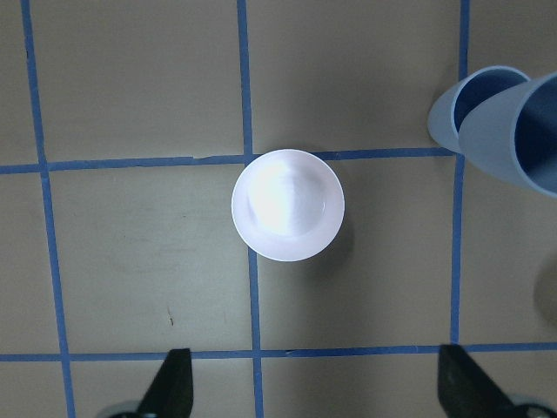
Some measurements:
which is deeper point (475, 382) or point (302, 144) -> point (302, 144)
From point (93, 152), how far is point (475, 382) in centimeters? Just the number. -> 46
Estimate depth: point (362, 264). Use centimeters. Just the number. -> 48
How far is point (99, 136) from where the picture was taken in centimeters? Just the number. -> 46
